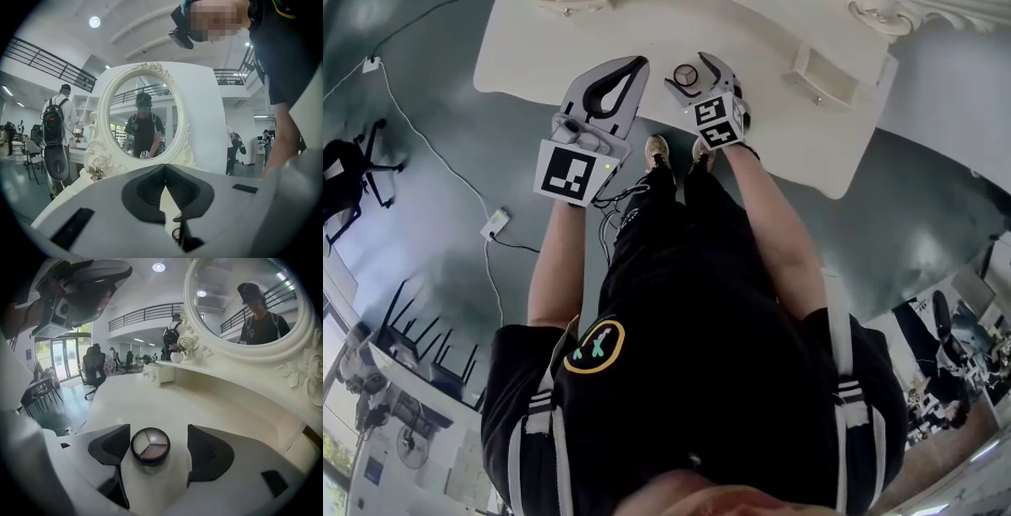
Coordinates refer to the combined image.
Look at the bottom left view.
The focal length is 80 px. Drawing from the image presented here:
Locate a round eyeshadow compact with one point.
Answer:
[150,445]

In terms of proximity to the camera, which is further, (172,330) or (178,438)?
(172,330)

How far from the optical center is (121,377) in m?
0.44

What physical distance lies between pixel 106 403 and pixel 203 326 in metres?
0.46

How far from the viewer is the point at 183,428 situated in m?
0.12

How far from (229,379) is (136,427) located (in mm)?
209

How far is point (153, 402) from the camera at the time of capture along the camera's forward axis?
0.20 m

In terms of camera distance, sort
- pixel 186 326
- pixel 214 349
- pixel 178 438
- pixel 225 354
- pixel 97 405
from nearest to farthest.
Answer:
pixel 178 438 < pixel 97 405 < pixel 225 354 < pixel 214 349 < pixel 186 326

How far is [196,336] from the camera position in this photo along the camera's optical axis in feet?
0.95

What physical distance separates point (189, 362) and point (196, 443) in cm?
36.5

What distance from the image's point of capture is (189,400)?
20.8cm

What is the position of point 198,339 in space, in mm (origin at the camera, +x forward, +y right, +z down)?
(282, 172, -212)

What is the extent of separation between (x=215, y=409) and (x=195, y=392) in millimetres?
101

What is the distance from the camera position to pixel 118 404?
0.596ft

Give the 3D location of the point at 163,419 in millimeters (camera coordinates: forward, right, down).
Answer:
(142, 7, 63)

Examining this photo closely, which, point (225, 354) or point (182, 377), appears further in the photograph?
point (182, 377)

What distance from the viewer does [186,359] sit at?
36.2 centimetres

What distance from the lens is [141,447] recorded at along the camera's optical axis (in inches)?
3.29
